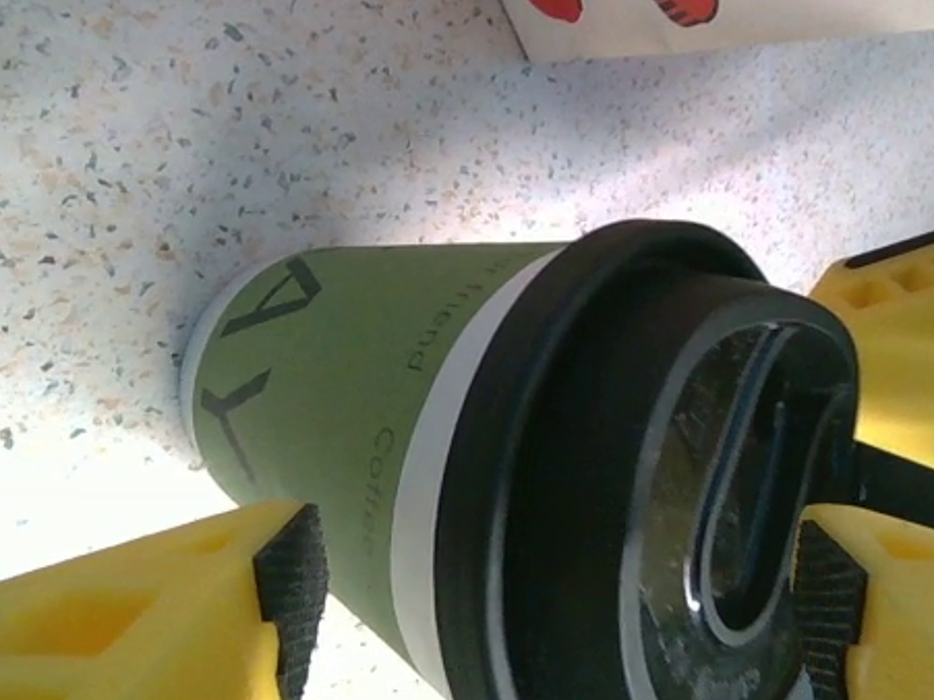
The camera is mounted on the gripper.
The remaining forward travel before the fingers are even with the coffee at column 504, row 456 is 1.2 cm.
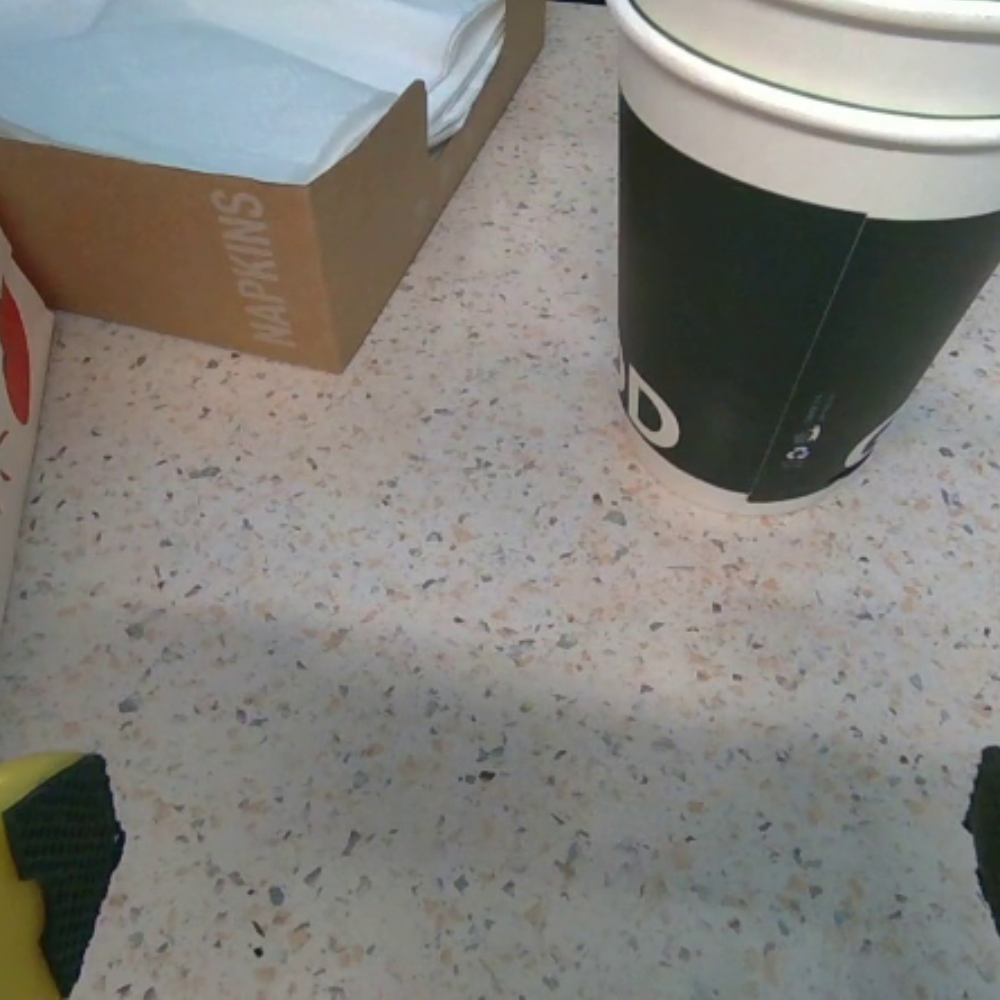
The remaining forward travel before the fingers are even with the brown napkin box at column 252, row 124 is 17.6 cm.
